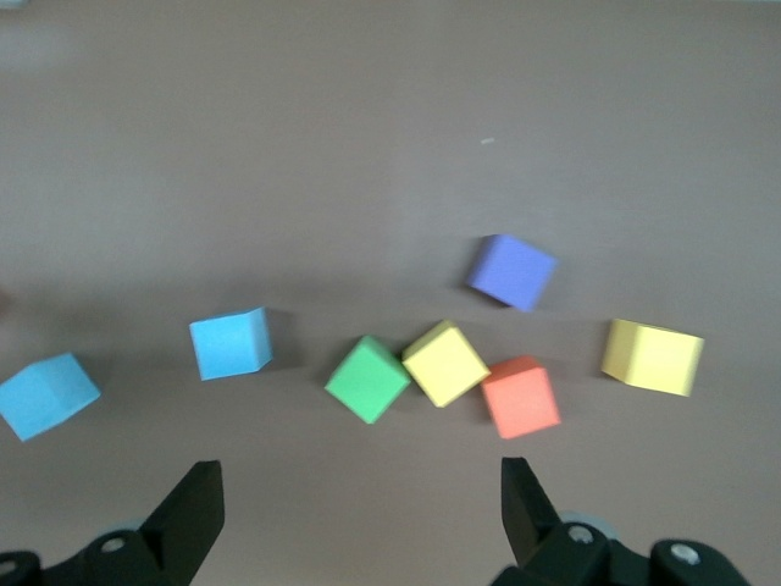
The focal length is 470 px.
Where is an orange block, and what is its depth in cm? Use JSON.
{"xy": [521, 398], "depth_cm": 48.7}
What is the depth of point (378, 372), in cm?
48.5
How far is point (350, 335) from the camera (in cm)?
54.2
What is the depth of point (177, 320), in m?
0.54
